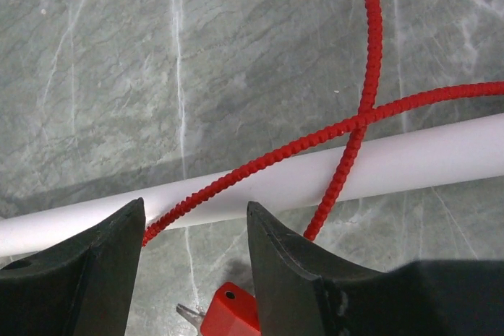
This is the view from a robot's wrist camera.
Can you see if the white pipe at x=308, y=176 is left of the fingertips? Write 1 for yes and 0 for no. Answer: 0
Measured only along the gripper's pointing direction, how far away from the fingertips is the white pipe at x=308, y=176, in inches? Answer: 0.3
